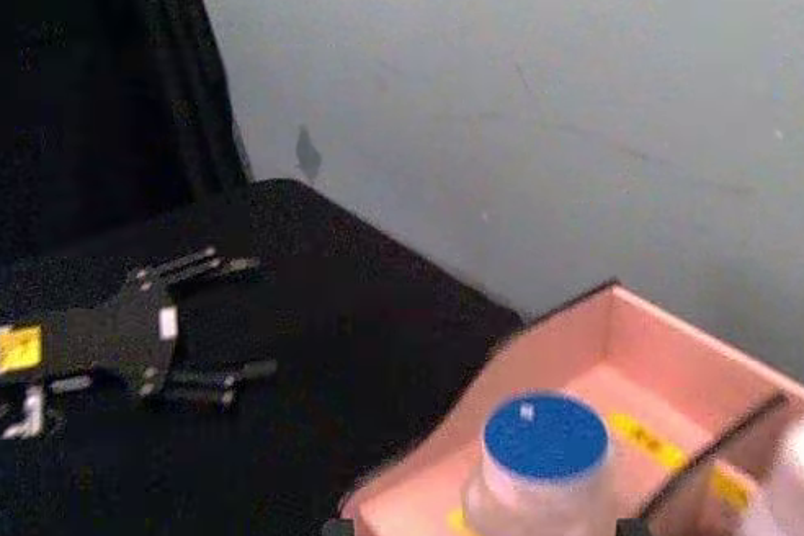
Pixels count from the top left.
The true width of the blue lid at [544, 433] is 5.0 centimetres.
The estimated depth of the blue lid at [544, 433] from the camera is 26.8 centimetres.
